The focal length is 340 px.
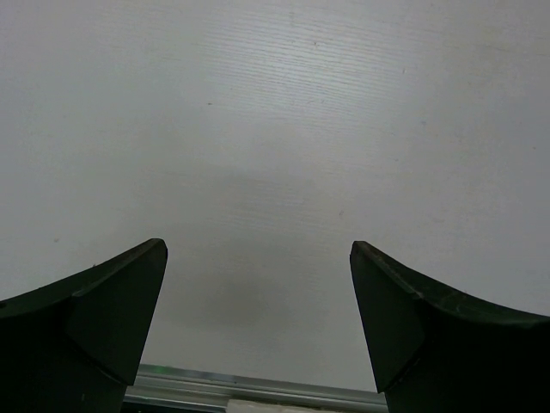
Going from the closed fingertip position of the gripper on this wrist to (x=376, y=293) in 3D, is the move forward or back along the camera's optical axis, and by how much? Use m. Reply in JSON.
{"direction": "back", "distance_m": 0.036}

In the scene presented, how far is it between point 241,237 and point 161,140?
0.414 ft

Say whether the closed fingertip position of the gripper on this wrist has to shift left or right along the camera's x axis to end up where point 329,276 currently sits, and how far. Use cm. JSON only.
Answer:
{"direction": "right", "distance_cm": 7.0}

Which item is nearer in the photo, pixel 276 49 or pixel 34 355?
pixel 34 355

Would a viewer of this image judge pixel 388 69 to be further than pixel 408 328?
Yes

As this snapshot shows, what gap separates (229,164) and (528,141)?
1.001 feet

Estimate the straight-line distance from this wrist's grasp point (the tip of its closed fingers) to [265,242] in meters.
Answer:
0.200

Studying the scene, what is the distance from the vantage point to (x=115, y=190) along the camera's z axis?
33.9cm

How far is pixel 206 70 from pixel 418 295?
11.77 inches

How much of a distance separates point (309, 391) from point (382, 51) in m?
0.372

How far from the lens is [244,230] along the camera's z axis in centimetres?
34.7

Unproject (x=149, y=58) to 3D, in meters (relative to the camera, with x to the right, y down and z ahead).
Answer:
(-0.114, -0.148, 0.317)

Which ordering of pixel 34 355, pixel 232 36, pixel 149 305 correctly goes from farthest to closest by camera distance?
pixel 232 36
pixel 149 305
pixel 34 355

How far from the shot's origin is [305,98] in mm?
325

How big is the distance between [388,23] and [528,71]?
14.8cm

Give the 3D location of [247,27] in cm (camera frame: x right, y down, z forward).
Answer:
(-2.0, -17.5, 31.3)

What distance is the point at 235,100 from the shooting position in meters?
0.324

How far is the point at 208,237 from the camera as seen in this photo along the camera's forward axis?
0.348m

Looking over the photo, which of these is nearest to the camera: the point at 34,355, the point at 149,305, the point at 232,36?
the point at 34,355

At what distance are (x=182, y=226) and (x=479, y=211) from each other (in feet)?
1.018

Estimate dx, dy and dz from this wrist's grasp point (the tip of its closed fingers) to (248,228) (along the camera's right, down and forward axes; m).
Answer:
(-0.016, 0.000, 0.197)

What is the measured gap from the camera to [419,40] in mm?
317

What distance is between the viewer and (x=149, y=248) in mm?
133

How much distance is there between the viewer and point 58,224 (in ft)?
1.130

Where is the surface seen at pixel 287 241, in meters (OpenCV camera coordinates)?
(0.019, 0.030, 0.349)

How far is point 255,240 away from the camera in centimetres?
34.9
